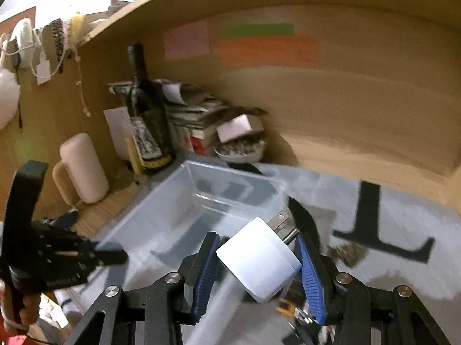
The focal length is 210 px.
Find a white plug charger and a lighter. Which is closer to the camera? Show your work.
White plug charger: pixel (258, 265), depth ≈ 10.0 cm
Lighter: pixel (289, 302), depth ≈ 20.2 cm
Compare the depths: 10.0 < 20.2
Closer to the camera: white plug charger
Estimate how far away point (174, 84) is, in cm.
34.2
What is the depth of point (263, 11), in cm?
29.6
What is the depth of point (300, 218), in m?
0.313
